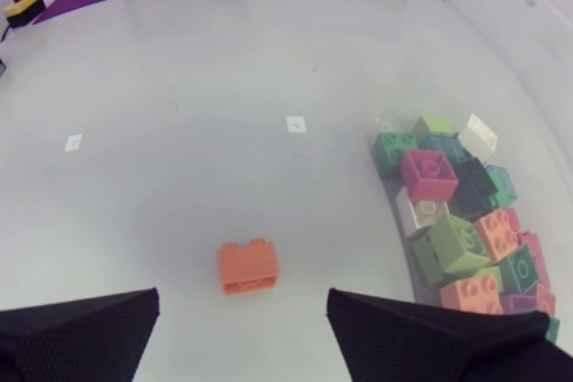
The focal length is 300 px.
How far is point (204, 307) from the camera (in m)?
0.17
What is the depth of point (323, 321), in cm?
17.1
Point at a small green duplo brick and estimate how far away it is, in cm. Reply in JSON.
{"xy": [393, 142], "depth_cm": 18.4}
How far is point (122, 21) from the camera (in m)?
0.33
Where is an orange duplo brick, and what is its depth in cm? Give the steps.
Pixel: (248, 266)
Opposite edges: (218, 269), (276, 261)
Size in the image = √((276 - 218)² + (269 - 261)²) = 59 px
True size ≈ 3.1 cm
Distance from the camera = focal length × true size / size in the image = 300 × 3.1 / 59 = 15.8 cm
